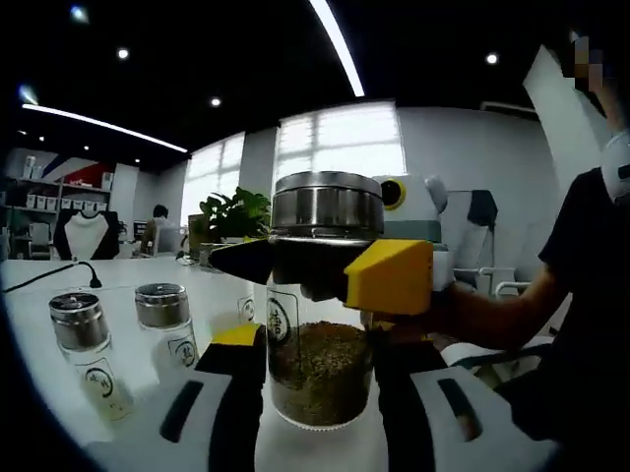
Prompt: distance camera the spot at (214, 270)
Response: 0.5 feet

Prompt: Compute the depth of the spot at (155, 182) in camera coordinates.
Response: 12.6 feet

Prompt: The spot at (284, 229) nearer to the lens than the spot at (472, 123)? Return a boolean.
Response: true

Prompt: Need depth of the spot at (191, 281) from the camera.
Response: 1.6 feet

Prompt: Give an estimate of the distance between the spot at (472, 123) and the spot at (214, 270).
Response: 9.4 feet

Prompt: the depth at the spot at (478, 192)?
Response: 5.4 feet

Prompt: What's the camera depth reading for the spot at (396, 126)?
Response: 7.2 feet

